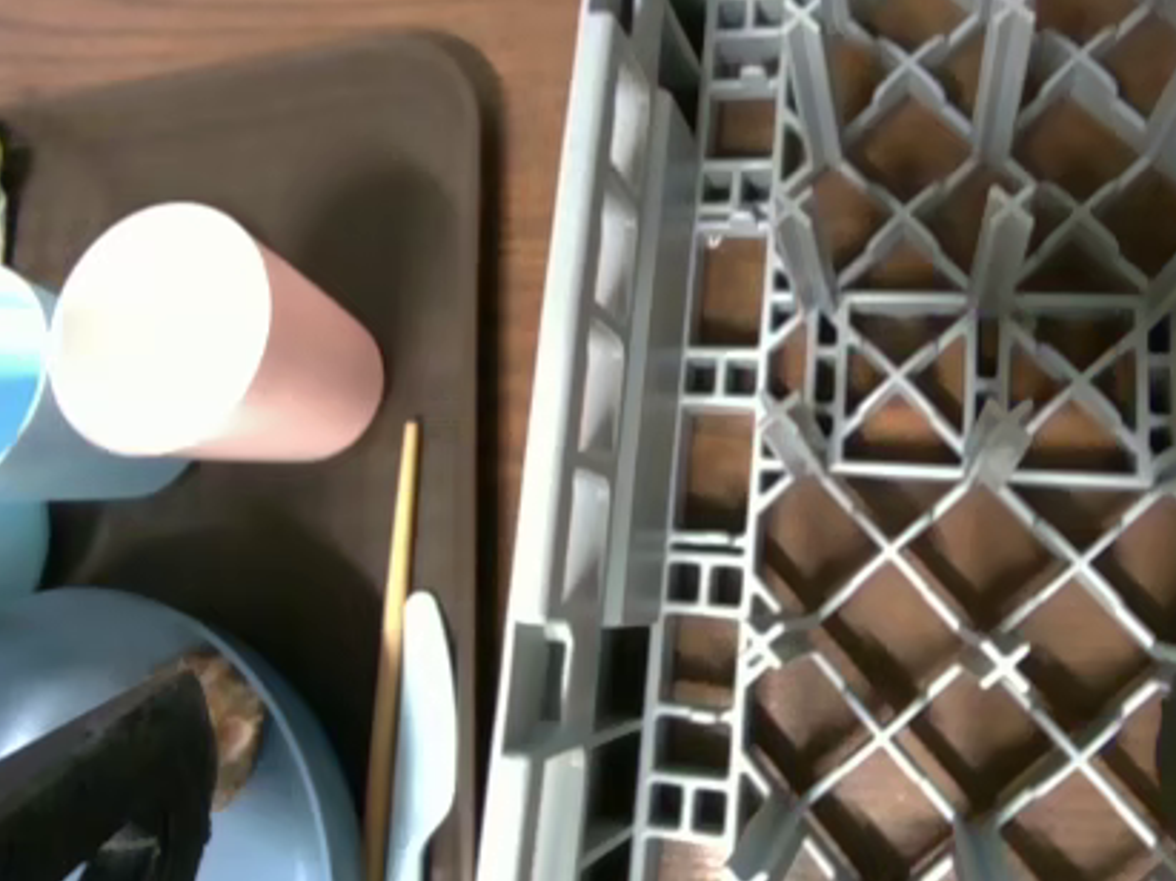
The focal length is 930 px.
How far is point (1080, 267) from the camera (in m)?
0.292
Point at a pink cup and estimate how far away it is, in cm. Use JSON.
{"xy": [210, 358], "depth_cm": 31.5}
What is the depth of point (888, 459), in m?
0.296
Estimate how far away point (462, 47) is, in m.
0.375
